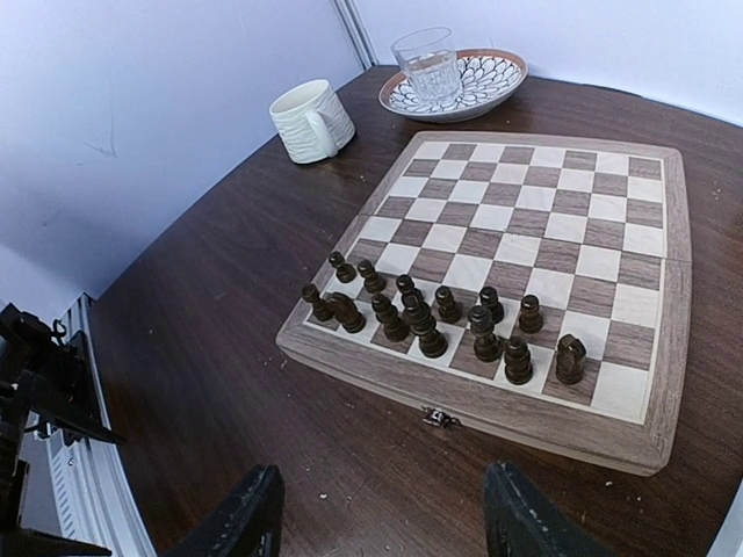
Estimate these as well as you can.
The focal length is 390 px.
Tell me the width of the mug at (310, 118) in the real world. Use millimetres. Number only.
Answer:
94
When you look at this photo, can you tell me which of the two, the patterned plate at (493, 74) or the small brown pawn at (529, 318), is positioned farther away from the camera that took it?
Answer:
patterned plate
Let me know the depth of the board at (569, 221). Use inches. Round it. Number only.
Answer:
11
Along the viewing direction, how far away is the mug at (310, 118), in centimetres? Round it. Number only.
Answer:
45
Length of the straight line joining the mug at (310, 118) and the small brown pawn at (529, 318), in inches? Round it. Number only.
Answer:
14
